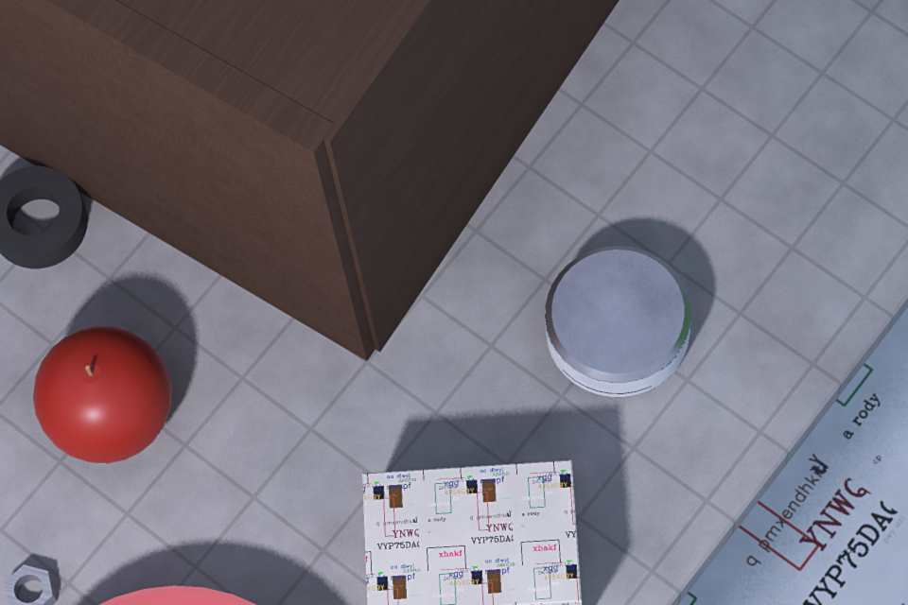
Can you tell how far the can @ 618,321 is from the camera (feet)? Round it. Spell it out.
Five feet
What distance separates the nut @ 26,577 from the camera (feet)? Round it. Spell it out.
Five feet
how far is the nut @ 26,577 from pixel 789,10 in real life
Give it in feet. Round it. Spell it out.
Two feet
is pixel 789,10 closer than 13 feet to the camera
Yes
